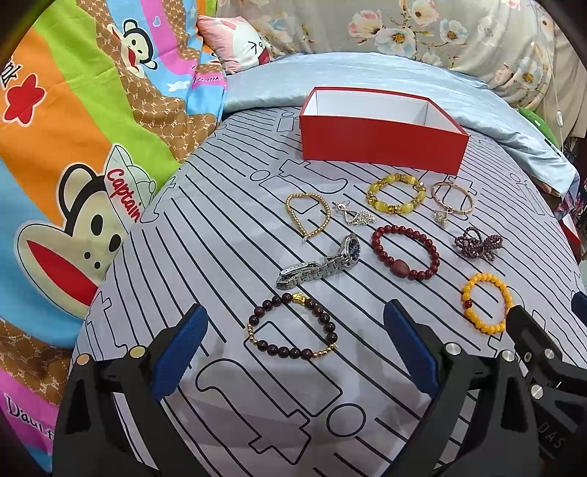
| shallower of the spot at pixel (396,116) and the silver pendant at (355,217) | silver pendant at (355,217) |
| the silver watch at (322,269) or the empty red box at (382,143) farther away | empty red box |
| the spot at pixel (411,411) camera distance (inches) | 4.0 |
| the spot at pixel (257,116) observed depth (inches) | 17.0 |
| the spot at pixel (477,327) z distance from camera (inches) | 5.1 |
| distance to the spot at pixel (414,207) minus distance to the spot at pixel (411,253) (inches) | 1.3 |
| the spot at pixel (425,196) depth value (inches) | 8.9 |
